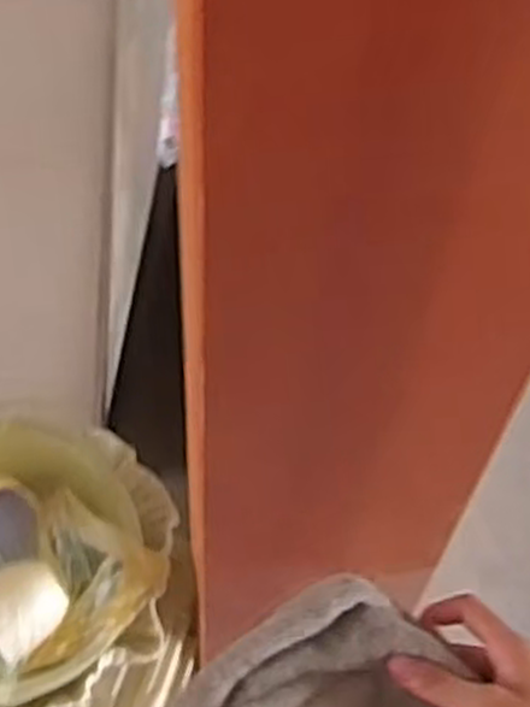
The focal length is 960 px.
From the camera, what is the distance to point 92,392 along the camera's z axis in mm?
1757

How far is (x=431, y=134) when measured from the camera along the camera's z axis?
58.9 cm

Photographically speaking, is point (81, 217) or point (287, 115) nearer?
point (287, 115)

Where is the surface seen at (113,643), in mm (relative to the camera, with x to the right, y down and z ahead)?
(-183, 351, 1143)

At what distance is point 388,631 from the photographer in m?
0.528

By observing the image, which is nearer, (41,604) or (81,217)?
(41,604)

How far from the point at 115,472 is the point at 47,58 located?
1.027 m

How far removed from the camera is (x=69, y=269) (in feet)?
6.204

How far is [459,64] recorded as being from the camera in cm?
54.8

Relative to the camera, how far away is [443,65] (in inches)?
21.56

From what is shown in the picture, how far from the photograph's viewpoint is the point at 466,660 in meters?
0.529

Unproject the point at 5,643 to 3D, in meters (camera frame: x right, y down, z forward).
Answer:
(-0.294, 0.328, 1.062)

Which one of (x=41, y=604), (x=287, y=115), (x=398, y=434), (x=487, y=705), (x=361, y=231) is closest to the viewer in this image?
(x=487, y=705)

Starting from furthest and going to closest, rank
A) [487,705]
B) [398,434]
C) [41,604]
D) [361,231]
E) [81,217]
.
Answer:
[81,217] → [41,604] → [398,434] → [361,231] → [487,705]

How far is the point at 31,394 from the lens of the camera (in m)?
1.749

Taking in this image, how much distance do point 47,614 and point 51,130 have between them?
1147mm

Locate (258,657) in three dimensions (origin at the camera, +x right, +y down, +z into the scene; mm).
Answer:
(-4, 165, 520)

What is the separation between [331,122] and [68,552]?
0.726 metres

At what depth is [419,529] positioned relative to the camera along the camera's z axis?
981 millimetres

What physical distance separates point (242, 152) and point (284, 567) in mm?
594

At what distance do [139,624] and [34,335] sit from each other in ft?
2.702

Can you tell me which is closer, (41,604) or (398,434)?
(398,434)

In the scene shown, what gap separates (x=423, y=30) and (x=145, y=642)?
0.867m
